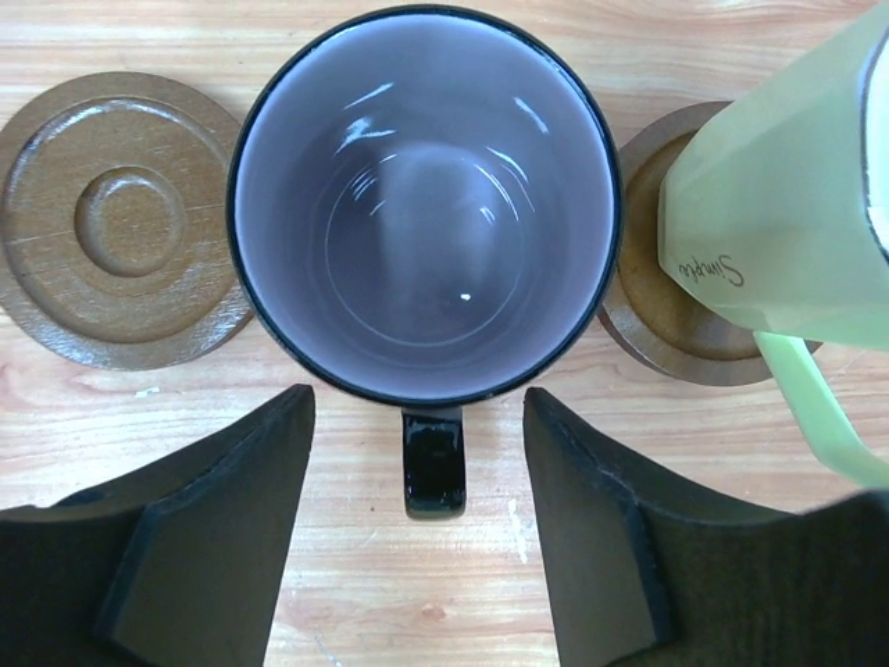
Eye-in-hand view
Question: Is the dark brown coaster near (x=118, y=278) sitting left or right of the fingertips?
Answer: Left.

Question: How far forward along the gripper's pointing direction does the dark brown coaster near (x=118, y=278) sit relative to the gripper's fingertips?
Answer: 2.4 inches.

